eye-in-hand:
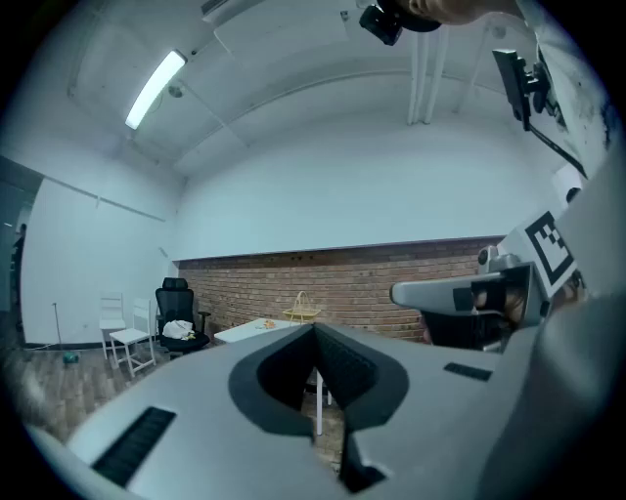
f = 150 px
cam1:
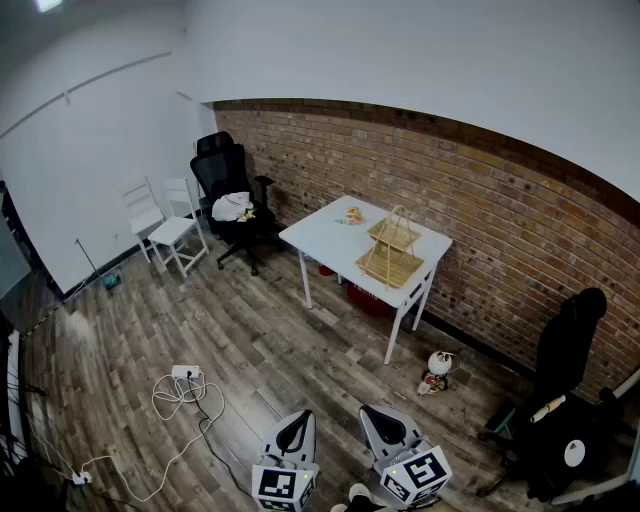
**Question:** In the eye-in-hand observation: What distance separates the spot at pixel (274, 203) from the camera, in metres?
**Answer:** 1.48

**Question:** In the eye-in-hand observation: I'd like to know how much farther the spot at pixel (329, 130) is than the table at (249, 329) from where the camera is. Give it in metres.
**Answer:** 0.37

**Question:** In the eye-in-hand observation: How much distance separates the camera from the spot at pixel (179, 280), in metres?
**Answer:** 1.61

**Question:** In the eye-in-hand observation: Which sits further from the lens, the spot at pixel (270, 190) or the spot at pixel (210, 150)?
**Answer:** spot at pixel (210, 150)

